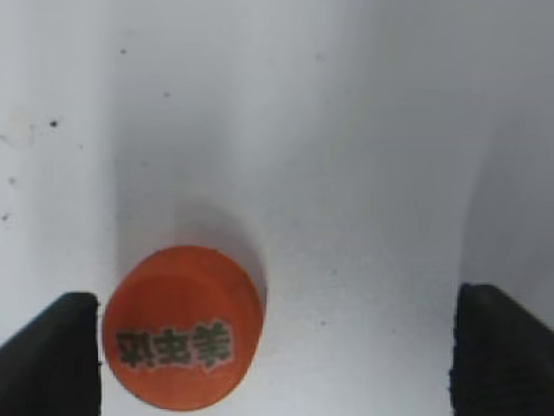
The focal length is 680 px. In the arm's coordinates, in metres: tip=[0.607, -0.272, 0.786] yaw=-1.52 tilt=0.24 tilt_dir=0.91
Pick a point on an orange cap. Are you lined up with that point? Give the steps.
Orange cap: at (185, 317)
Where the gripper would land: (287, 316)
Gap right in the image: about -0.017 m
Gap up in the image: about 0.004 m
Image right, in the arm's axes = (cos(yaw), sin(yaw)) = (cos(-1.52), sin(-1.52)) = (0.051, -0.999)
Image up, in the arm's axes = (-sin(yaw), cos(yaw)) = (0.999, 0.051)
Move = gap right * image right + gap up * image up = -0.017 * (0.051, -0.999) + 0.004 * (0.999, 0.051) = (0.003, 0.017) m
Goal = tip + move = (0.607, -0.272) + (0.003, 0.017) = (0.610, -0.255) m
Distance to move = sqrt(0.003^2 + 0.017^2) = 0.017 m
Lined up (within 0.02 m)? 0.017 < 0.02, so yes
